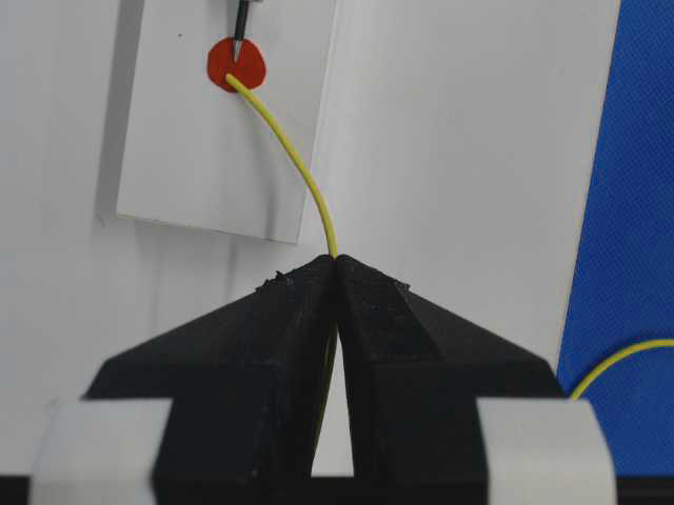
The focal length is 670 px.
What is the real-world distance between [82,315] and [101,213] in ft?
0.112

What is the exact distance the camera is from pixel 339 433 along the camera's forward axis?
0.750 ft

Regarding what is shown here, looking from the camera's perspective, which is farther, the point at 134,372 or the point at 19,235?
the point at 19,235

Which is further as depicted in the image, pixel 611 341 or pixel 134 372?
pixel 611 341

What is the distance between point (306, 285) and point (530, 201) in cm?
12.0

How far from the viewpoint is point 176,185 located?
19.9 centimetres

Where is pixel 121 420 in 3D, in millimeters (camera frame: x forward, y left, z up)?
(67, 20, -17)

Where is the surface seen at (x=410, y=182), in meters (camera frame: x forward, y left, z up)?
(0.218, -0.028, 0.021)

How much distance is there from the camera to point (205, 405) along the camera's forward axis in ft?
0.225

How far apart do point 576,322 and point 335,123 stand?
4.13 inches

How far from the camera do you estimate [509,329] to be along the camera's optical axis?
22.5 cm

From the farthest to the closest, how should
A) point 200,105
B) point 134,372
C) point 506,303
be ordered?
point 506,303
point 200,105
point 134,372

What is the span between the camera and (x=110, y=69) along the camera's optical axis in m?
0.210

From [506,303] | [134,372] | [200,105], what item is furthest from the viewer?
[506,303]

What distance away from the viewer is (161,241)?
0.217 metres

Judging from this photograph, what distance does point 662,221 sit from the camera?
0.223m

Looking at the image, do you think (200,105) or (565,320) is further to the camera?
(565,320)

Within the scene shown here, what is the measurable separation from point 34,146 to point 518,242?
16.0cm

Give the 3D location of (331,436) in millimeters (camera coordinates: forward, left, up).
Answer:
(229, -2, -64)

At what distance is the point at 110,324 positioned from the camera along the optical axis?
0.219 meters

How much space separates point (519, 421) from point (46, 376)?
0.191 m

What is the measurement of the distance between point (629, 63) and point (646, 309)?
82 mm

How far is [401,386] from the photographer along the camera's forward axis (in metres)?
0.073
